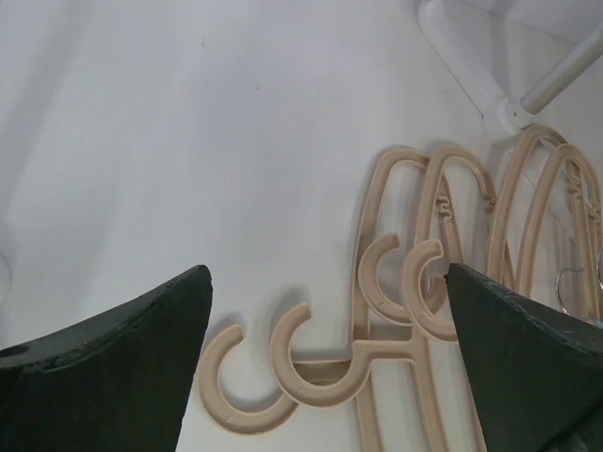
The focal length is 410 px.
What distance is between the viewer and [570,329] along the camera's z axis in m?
0.083

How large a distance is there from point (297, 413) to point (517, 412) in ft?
0.738

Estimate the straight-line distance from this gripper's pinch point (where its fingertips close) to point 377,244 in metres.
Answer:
0.201

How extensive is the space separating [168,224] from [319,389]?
0.566 feet

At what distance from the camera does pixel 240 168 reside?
1.194 feet

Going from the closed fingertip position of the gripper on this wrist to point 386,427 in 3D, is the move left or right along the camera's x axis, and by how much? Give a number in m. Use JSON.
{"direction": "right", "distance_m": 0.054}

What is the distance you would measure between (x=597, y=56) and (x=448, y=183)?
0.563 feet

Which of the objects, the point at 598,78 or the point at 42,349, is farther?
the point at 598,78

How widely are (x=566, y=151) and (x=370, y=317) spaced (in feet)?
0.932

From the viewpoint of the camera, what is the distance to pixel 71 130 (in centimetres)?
34.6

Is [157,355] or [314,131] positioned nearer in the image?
[157,355]

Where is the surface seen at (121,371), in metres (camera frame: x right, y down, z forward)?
(-0.037, 0.030, 0.086)

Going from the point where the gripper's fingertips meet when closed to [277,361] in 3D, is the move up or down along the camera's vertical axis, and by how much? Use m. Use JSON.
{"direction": "down", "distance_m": 0.079}

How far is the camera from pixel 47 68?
0.367 meters

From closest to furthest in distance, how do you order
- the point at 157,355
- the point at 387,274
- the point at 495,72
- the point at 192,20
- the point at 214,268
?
the point at 157,355, the point at 214,268, the point at 387,274, the point at 192,20, the point at 495,72

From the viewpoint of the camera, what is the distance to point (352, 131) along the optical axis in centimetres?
40.7

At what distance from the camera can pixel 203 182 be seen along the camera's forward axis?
351 millimetres

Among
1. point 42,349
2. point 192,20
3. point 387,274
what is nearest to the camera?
point 42,349

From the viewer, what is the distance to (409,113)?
1.420 feet

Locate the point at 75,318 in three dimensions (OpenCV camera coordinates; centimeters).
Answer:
(-15.5, 6.4, 29.0)

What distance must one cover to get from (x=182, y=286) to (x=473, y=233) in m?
0.335

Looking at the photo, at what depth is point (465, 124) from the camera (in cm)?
44.4

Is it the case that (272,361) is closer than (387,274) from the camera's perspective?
Yes

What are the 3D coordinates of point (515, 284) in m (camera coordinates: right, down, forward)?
(0.184, 0.051, 0.332)

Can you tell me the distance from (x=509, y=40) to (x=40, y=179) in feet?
1.849

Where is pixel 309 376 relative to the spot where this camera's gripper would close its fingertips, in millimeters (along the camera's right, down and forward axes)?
(-4, 93, 150)

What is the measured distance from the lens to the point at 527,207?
16.33 inches
